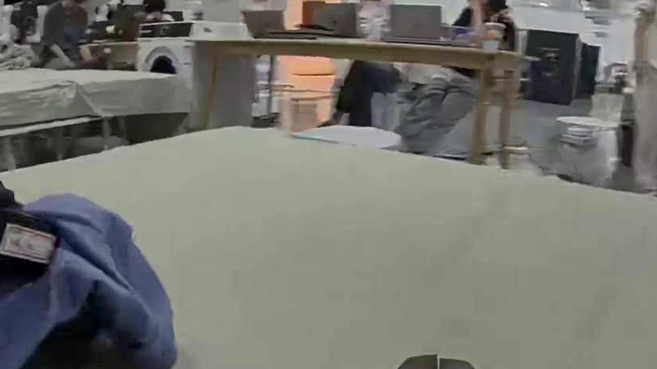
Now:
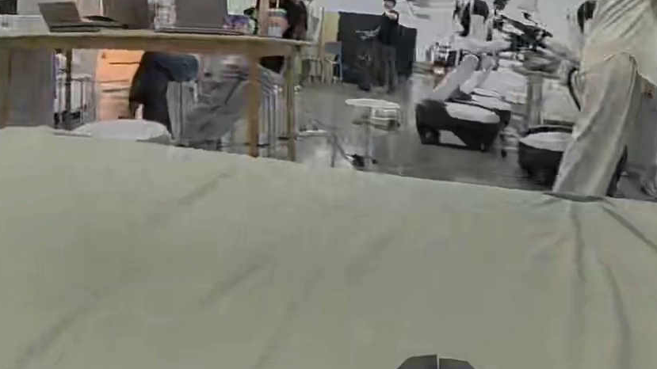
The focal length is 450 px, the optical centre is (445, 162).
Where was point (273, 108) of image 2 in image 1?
[482, 121]
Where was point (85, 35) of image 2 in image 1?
[297, 42]
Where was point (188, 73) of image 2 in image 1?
[391, 84]
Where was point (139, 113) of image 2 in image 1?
[344, 121]
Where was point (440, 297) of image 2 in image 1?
out of view
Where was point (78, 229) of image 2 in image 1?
[372, 242]
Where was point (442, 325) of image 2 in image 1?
out of view
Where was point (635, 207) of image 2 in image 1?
out of view
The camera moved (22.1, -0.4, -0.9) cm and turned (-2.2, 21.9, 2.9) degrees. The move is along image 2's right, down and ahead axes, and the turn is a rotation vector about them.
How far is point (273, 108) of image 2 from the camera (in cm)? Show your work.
In image 1: (482, 121)
Lens distortion: too large to triangulate
Estimated depth: about 264.2 cm
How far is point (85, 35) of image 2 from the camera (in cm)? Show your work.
In image 1: (297, 42)
Lens distortion: too large to triangulate
Estimated depth: about 150.7 cm
